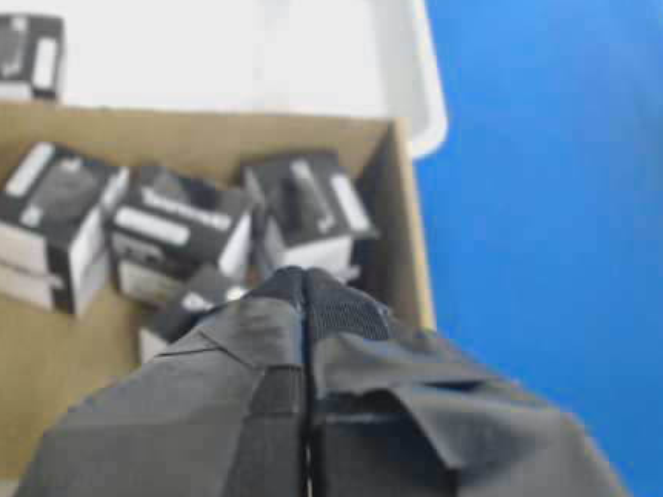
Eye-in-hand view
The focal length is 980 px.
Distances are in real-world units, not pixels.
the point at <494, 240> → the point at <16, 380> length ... 24.9 centimetres.
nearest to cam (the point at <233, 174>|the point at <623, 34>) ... The point at <233, 174>.
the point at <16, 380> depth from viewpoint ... 42.6 centimetres.
